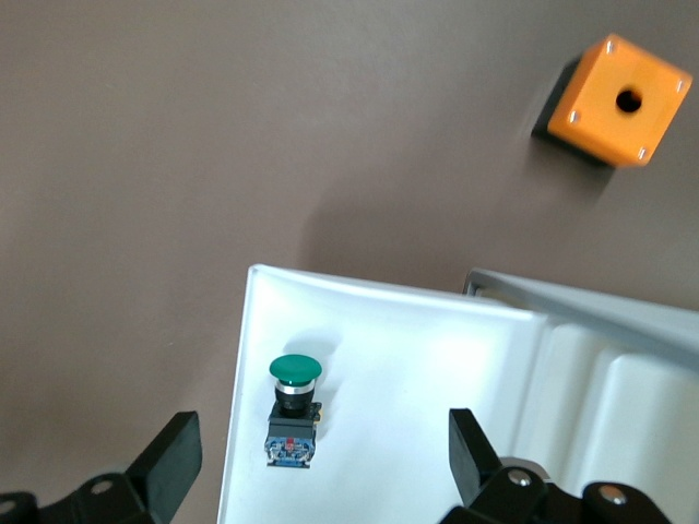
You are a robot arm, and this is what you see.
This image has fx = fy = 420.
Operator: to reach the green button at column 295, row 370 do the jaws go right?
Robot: No
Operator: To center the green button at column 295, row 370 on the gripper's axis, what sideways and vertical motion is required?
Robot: Left 1.1in, down 1.2in
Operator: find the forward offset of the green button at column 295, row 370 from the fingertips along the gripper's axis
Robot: Roughly 5.2in
